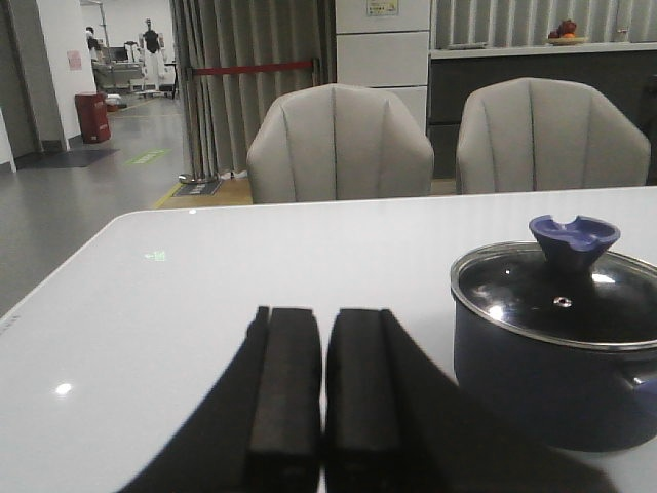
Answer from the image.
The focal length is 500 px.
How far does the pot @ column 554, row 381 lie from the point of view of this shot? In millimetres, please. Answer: 331 mm
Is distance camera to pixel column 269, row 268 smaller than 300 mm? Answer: no
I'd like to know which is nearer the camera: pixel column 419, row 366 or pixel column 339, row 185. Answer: pixel column 419, row 366
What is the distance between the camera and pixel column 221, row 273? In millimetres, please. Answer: 649 mm
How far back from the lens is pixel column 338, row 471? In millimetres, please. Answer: 77 mm
